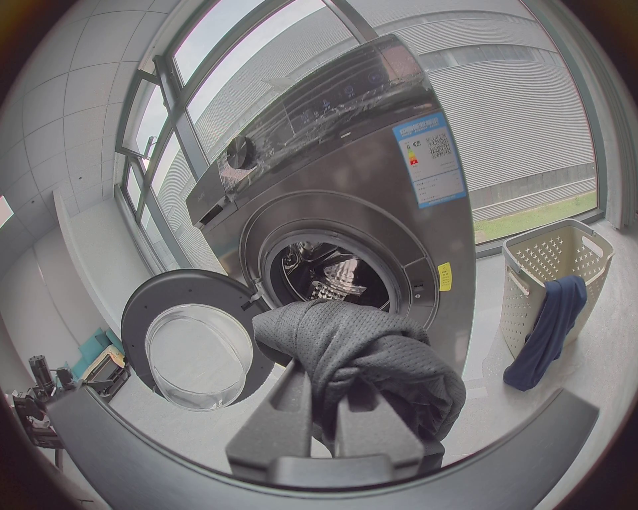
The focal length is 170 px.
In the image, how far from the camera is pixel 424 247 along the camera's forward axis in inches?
9.12

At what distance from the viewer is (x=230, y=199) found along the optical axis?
31.8 centimetres

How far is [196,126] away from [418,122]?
6.007 ft

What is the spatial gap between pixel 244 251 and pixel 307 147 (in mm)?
284

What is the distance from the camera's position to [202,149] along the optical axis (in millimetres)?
1180

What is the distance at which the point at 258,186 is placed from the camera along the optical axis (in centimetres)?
28.2

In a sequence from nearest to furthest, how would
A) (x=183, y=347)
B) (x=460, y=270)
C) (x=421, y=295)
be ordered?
(x=460, y=270), (x=421, y=295), (x=183, y=347)

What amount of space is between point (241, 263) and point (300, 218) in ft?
0.748

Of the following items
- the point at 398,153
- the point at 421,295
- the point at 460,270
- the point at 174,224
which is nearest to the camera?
the point at 398,153

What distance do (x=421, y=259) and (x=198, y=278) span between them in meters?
0.464

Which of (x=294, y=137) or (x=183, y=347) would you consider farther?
(x=183, y=347)

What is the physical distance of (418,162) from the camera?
180 millimetres

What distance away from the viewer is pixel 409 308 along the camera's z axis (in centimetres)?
30.1

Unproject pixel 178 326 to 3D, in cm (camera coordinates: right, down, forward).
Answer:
(-34.5, 17.5, 32.6)

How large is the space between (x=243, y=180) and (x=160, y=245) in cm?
332.7

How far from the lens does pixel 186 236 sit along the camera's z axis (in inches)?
74.21

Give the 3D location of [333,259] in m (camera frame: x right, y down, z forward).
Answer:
(0.050, 0.021, 0.684)

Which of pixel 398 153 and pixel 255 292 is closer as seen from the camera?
pixel 398 153

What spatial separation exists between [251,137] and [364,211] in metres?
0.222

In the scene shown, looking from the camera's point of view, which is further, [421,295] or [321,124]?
[421,295]

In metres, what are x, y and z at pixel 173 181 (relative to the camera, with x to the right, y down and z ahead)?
(-1.706, -0.849, 1.528)

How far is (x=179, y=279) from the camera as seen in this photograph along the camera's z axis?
33.5cm

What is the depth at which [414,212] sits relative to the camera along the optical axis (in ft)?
0.700
